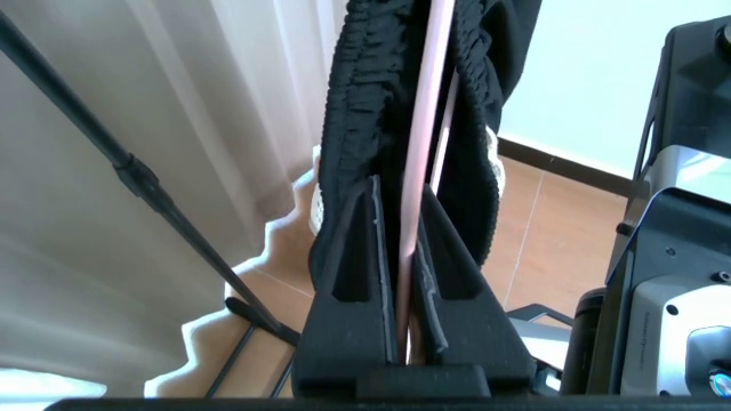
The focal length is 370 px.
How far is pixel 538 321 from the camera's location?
3.305ft

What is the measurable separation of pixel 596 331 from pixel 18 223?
78.0cm

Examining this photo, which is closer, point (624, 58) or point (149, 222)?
point (149, 222)

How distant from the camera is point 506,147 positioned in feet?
5.135

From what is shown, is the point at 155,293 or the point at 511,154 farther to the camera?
the point at 511,154

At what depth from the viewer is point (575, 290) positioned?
1253 millimetres

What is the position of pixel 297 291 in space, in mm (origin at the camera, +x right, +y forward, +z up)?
(-214, 1260, -288)

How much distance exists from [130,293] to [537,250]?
1277mm

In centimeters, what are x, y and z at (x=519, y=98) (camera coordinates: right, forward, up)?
(59.4, 138.1, 40.7)

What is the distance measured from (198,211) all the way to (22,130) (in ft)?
1.428

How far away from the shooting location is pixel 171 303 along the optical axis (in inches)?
39.21

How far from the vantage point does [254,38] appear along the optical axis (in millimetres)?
823

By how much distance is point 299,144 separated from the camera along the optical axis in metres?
1.228

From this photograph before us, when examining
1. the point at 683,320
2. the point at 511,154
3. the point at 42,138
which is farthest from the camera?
the point at 511,154

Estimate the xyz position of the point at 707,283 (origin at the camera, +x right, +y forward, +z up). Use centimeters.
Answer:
(28.2, 29.7, -6.2)

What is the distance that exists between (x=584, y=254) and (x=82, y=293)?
4.878 ft

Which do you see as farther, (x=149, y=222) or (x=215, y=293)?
(x=215, y=293)

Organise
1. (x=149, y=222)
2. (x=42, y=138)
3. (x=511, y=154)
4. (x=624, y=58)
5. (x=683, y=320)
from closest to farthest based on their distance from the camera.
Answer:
(x=683, y=320)
(x=42, y=138)
(x=149, y=222)
(x=624, y=58)
(x=511, y=154)

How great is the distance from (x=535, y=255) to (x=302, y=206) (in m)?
0.886

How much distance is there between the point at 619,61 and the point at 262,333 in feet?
4.635

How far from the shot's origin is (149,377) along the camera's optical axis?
98.9cm

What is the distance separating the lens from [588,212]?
4.693 ft

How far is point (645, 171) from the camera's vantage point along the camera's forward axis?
1.170 ft
